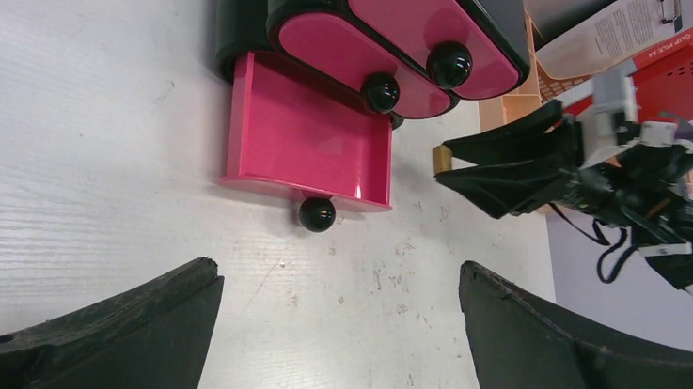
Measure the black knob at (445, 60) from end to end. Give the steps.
Real span ≈ 3.0 cm
Edge pixels: (433, 48), (465, 80)
Apparent span = sqrt((465 - 433)^2 + (80 - 48)^2) = 45 px
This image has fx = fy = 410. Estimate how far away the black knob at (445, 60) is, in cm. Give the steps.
Distance from the camera = focal length * real span / apparent span = 410 * 3.0 / 45 = 27.3 cm
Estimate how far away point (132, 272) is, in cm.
24.6
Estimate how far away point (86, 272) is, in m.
0.228
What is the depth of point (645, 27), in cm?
75.9
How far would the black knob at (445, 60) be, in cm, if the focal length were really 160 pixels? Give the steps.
Distance from the camera = focal length * real span / apparent span = 160 * 3.0 / 45 = 10.7 cm
